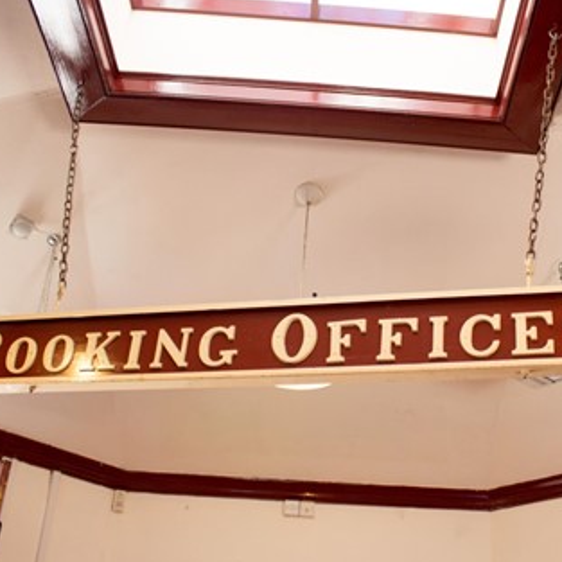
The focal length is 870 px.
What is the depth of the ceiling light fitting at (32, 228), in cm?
440.6
